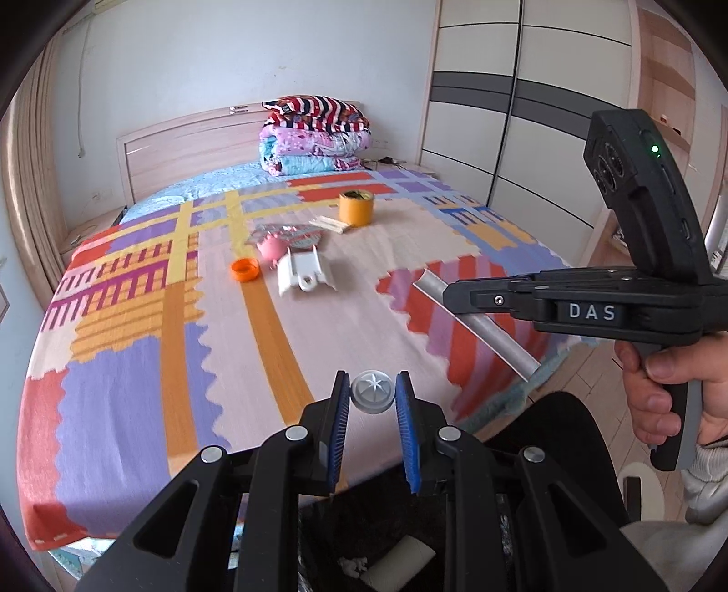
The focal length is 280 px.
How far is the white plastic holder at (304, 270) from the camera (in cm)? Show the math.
Actual size ≈ 5.1 cm
Edge pixels: (277, 272), (329, 267)
Apparent size = √((329 - 277)² + (272 - 267)²) = 52 px
Distance = focal length × actual size / apparent size = 280 × 5.1 / 52 = 27.5 cm
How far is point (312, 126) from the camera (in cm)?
134.4
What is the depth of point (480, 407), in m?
0.245
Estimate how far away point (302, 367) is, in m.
0.201
